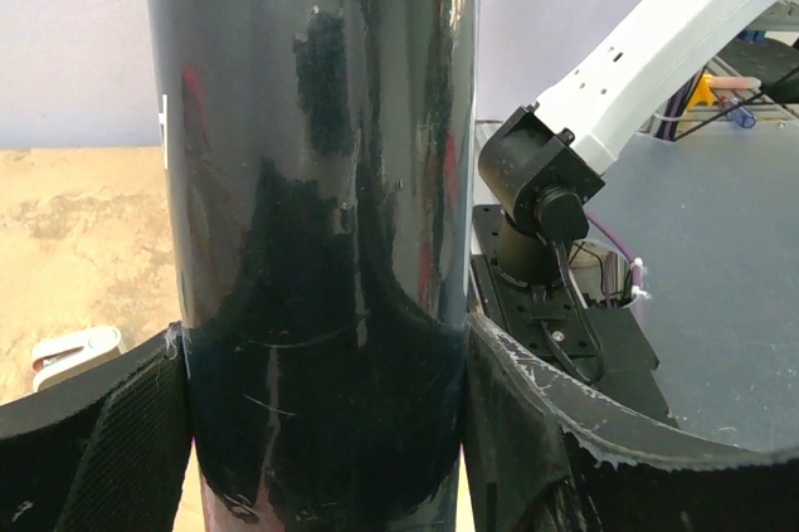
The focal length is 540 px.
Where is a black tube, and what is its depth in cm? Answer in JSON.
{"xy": [313, 22], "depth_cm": 8.2}
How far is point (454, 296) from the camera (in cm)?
10.9
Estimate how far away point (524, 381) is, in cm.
10.0
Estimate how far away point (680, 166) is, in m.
0.651
